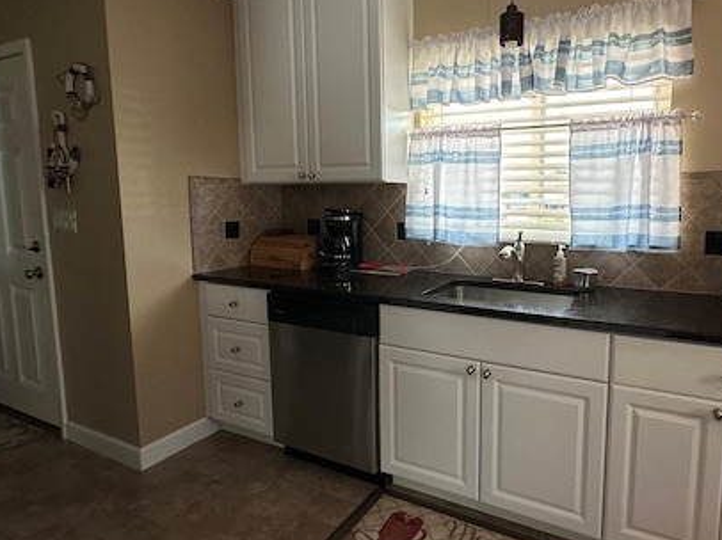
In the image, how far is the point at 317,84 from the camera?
7.74ft

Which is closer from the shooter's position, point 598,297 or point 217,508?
point 598,297

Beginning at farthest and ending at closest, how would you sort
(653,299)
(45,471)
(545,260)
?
(45,471), (545,260), (653,299)

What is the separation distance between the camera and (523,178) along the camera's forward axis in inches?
83.9

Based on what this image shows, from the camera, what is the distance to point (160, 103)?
2.38 m

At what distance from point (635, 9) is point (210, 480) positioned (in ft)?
9.11

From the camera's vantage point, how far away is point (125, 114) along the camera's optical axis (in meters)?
2.25

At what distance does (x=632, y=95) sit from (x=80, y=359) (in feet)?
9.58

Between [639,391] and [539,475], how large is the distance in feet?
1.64

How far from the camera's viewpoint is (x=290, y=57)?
7.96 ft

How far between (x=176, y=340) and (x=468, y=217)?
5.25 ft

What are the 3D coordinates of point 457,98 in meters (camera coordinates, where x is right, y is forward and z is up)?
(0.49, 2.17, 0.84)

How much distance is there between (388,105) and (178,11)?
114 centimetres

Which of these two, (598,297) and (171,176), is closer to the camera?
(598,297)

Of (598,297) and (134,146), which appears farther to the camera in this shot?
(134,146)

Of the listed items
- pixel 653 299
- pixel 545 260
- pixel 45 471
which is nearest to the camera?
pixel 653 299

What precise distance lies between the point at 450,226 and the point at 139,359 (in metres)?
1.60

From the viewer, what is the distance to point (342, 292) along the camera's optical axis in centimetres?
206

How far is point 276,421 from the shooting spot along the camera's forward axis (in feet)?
7.94

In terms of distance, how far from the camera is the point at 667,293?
1.78 meters

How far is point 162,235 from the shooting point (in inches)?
96.7

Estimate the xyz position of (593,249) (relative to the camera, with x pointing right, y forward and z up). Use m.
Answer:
(1.07, 1.98, 0.09)

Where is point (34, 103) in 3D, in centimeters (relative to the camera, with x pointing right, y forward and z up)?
(-155, 253, 82)
